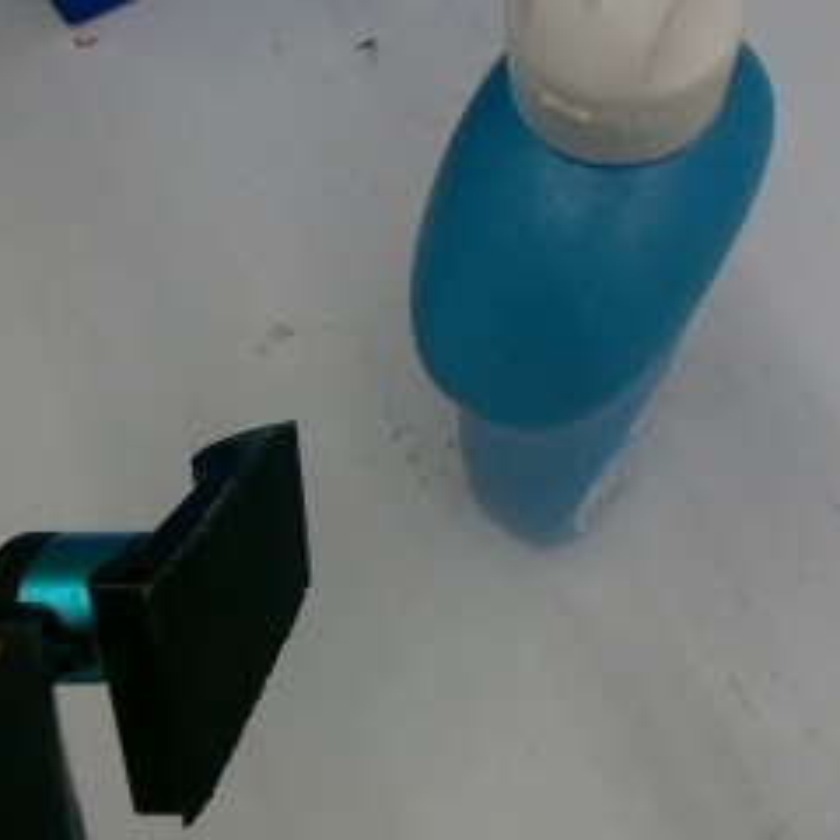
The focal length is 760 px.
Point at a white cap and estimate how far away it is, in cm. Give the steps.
Pixel: (621, 61)
Edge pixels: (512, 82), (726, 82)
Size in pixels = 726 - 512 = 214 px
Real size ~ 3.0 cm
Depth = focal length * real size / size in pixels = 760 * 3.0 / 214 = 10.7 cm
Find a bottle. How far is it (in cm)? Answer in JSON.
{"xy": [603, 162], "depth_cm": 11.0}
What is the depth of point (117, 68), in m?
0.347
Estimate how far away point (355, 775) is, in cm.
24.8
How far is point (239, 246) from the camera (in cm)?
31.3
